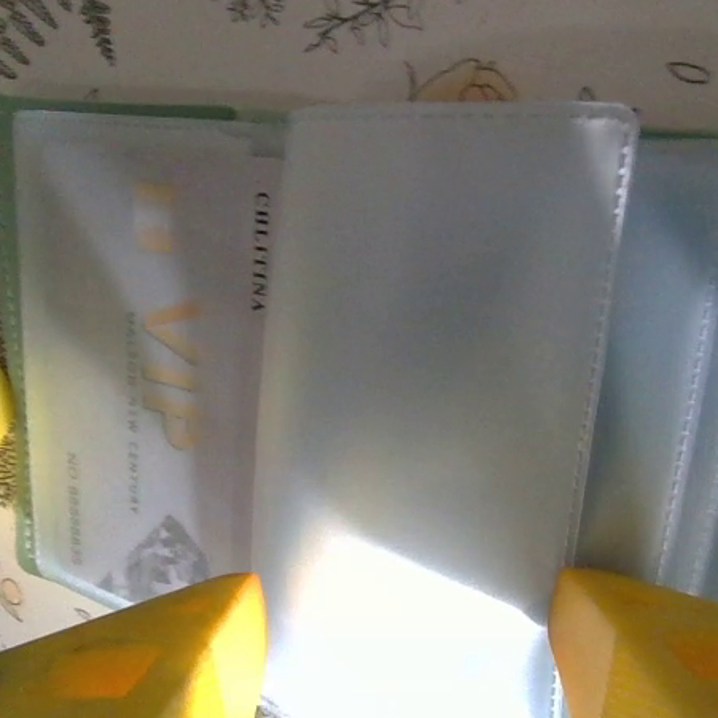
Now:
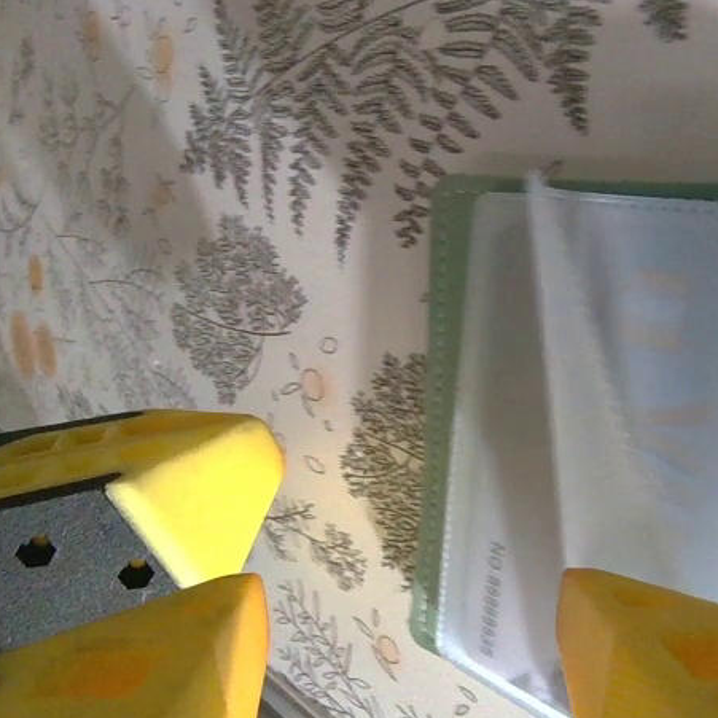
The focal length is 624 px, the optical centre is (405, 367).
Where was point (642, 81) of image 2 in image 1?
[149, 18]
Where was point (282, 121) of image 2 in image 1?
out of view
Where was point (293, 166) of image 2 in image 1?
out of view
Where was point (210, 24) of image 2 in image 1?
out of view
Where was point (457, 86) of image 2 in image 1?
[5, 11]
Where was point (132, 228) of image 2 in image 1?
out of view
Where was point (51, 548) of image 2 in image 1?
out of view
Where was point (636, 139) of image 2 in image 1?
[150, 70]
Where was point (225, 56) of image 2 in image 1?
out of view
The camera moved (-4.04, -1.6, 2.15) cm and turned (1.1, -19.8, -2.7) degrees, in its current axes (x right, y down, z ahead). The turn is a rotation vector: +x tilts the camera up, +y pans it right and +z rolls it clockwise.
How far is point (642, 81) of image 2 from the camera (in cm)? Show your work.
Same point in image 1: (149, 18)
Lens distortion: small
Corrected for the turn = (149, 18) rotated by (-1.1, 19.8, 2.7) degrees = (394, 51)
Shift in x = 394 - 642 = -248 px
Pixels from centre = 394 - 405 = -11 px
Depth = (focal length * move right - pixels from centre * move ahead) / shift = (624 * (-4.04) - (-11) * 2.15) / (-248) = (-2520.96 - (-23.65)) / (-248) = -2497.31 / (-248) = 10.1 cm
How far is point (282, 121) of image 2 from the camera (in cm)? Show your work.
Same point in image 1: out of view, so can't triangulate
Estimated depth ~ 16.1 cm
